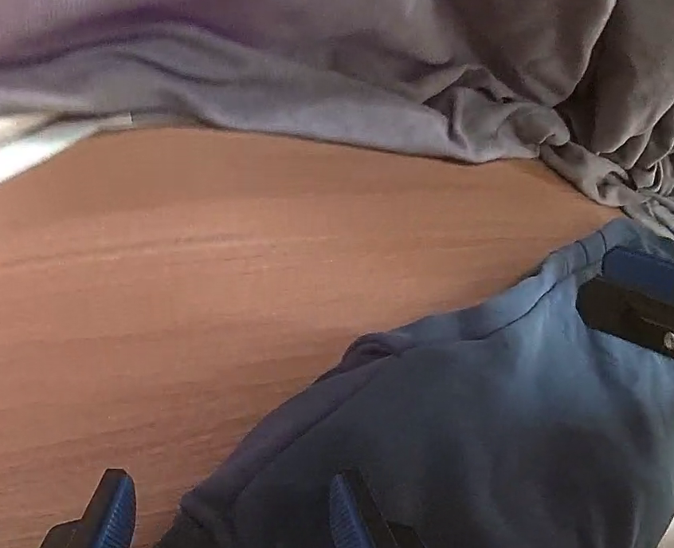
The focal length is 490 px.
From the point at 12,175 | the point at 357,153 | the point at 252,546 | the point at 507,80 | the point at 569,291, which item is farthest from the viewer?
the point at 507,80

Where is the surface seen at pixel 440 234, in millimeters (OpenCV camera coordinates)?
(65, -26, 301)

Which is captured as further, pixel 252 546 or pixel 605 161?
pixel 605 161

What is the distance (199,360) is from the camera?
18.4 cm

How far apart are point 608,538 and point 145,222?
25.9cm

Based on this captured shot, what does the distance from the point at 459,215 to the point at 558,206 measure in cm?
14.3

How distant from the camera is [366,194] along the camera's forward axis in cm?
30.3

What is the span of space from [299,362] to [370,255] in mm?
86

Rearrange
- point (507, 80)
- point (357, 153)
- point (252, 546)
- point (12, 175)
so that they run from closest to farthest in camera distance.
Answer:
1. point (252, 546)
2. point (12, 175)
3. point (357, 153)
4. point (507, 80)

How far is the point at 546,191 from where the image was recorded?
41.7 centimetres

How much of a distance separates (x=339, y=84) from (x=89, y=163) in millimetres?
188

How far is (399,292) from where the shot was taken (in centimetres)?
25.1

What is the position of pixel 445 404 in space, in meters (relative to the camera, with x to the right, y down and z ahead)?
(0.041, 0.046, 0.174)

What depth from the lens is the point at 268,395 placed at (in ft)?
0.604

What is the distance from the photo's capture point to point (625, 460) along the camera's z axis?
0.632 feet

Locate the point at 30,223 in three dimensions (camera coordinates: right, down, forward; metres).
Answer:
(-0.146, -0.030, 0.204)

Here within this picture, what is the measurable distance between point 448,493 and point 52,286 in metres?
0.179

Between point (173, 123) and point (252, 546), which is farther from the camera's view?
point (173, 123)

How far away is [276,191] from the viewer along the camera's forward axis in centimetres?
27.6

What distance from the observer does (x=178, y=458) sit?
154 millimetres

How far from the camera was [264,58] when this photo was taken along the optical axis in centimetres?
30.2

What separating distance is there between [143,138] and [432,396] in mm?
224
